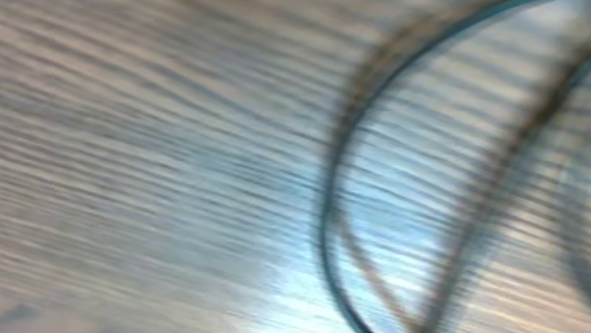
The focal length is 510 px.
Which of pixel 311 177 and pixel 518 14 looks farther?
pixel 311 177

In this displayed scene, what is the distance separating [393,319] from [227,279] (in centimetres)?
5.5

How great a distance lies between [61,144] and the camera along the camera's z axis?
0.146 m

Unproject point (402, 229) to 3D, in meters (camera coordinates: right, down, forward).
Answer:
(0.030, 0.018, 0.140)

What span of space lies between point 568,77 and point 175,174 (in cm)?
10.3

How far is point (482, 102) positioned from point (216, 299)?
0.106 m

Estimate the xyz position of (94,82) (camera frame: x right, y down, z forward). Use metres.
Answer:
(-0.049, -0.021, 0.134)

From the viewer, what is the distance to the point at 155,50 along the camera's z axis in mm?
126

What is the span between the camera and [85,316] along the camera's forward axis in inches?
7.33

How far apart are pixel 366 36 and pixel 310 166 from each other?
0.038 m

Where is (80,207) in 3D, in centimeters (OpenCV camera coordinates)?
(-6.3, 1.2, 15.8)

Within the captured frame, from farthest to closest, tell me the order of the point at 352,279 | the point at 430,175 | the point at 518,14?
1. the point at 352,279
2. the point at 430,175
3. the point at 518,14

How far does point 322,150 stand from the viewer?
5.17 inches

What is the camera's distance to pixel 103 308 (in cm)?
18.2

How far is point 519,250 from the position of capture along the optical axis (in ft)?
0.447

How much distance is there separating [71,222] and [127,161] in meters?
0.033

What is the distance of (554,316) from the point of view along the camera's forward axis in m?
0.147

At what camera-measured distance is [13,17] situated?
129mm

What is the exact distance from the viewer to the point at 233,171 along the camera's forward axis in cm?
14.0

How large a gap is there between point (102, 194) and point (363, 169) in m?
0.077

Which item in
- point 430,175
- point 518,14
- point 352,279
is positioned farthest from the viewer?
point 352,279

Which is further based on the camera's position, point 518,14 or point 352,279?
point 352,279

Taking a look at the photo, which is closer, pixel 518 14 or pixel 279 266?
pixel 518 14
